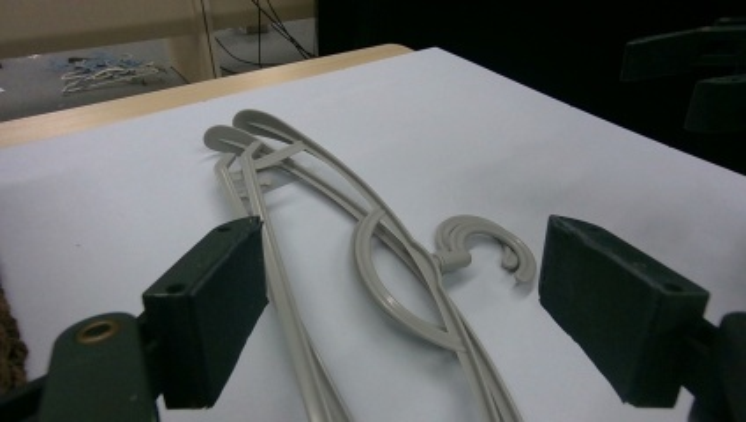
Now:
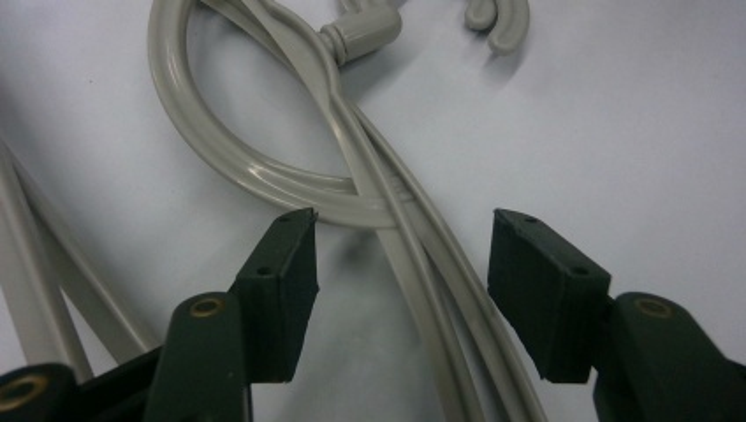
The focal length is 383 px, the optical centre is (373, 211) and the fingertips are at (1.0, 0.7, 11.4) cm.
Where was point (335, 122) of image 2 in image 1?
[437, 297]
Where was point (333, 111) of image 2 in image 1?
[437, 292]
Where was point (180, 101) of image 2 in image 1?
[366, 265]
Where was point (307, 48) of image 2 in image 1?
[426, 261]
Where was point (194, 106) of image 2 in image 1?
[370, 268]
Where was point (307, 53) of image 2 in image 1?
[425, 263]
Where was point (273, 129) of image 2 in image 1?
[399, 297]
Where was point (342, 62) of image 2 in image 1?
[442, 271]
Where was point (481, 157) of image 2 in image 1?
[508, 334]
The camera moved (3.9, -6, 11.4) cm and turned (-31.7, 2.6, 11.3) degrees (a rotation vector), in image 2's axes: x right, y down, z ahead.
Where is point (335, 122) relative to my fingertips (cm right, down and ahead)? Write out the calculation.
In image 1: (437, 297)
Lens distortion: small
Without the rotation = (437, 297) rotated by (31.7, -2.6, -11.3) degrees = (415, 67)
Shift in x = 415 - 335 = 80 px
Pixels from centre = 415 - 373 = 42 px
Depth = (focal length * move right - pixels from centre * move ahead) / shift = (383 * 3.9 - 42 * 11.4) / 80 = (1493.7 - 478.8) / 80 = 1014.9 / 80 = 12.7 cm
Right of the camera = (x - centre x) * depth / focal length = (335 - 373) * 12.7 / 383 = -1.3 cm
Down from the camera = (y - centre y) * depth / focal length = (122 - 211) * 12.7 / 383 = -3.0 cm
Offset = (right, down, depth) - fingertips = (-1.3, -3.0, 12.7) - (1.0, 0.7, 11.4) = (-2.3, -3.7, 1.3) cm
Would the fingertips close on that exact spot? no
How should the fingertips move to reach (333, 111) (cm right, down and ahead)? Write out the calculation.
In image 1: (437, 292)
Lens distortion: small
Without the rotation = (437, 292) rotated by (31.7, -2.6, -11.3) degrees = (415, 62)
Shift in x = 415 - 333 = 82 px
Pixels from centre = 415 - 373 = 42 px
Depth = (focal length * move right - pixels from centre * move ahead) / shift = (383 * 3.9 - 42 * 11.4) / 82 = (1493.7 - 478.8) / 82 = 1014.9 / 82 = 12.4 cm
Right of the camera = (x - centre x) * depth / focal length = (333 - 373) * 12.4 / 383 = -1.3 cm
Down from the camera = (y - centre y) * depth / focal length = (111 - 211) * 12.4 / 383 = -3.2 cm
Offset = (right, down, depth) - fingertips = (-1.3, -3.2, 12.4) - (1.0, 0.7, 11.4) = (-2.3, -3.9, 1.0) cm
Would the fingertips close on that exact spot? no
